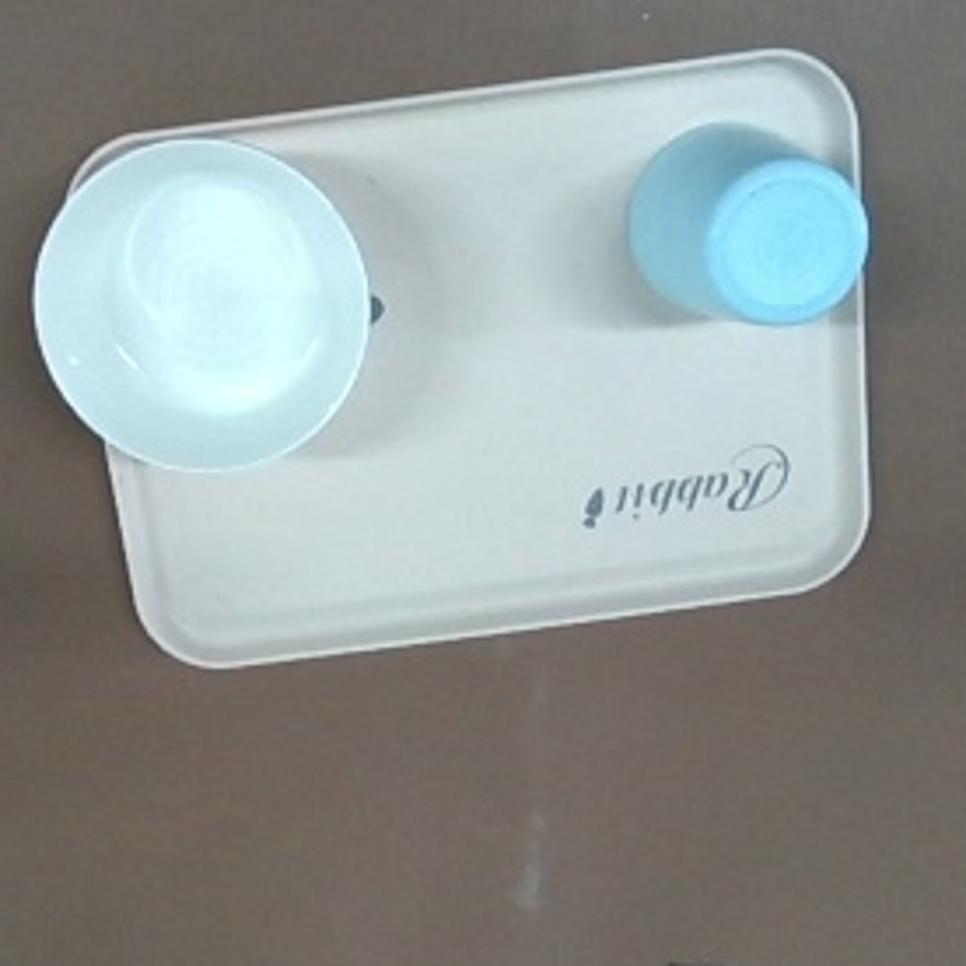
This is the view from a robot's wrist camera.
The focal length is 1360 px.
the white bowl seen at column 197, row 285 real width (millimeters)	119
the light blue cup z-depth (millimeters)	445
